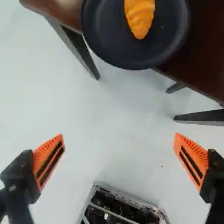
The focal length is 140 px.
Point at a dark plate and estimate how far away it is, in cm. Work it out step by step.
Location: (105, 36)
Edge pixels: (82, 25), (190, 12)
Apparent size = sqrt((190 - 82)**2 + (25 - 12)**2) = 109 px
Physical size ~ 25.2 cm
Distance = focal length * physical size / apparent size = 140 * 25.2 / 109 = 32.4 cm
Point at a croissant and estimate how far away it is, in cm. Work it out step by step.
Location: (139, 9)
Edge pixels: (124, 9), (154, 9)
Apparent size = 154 - 124 = 30 px
Physical size ~ 6.6 cm
Distance = focal length * physical size / apparent size = 140 * 6.6 / 30 = 30.8 cm
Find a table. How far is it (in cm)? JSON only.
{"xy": [206, 51], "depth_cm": 33.1}
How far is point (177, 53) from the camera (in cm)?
33.2
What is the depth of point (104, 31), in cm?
33.6
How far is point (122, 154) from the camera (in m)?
1.02
